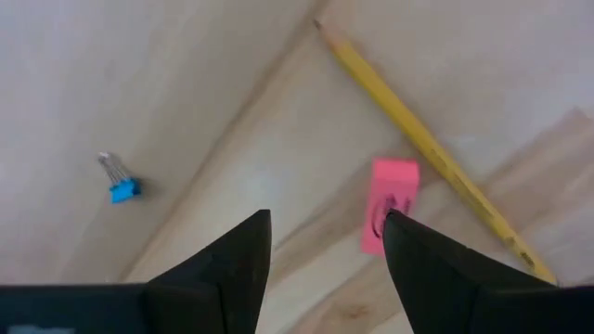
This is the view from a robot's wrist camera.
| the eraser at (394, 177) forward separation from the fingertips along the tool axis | 3.3 cm |
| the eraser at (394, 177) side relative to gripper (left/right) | right |
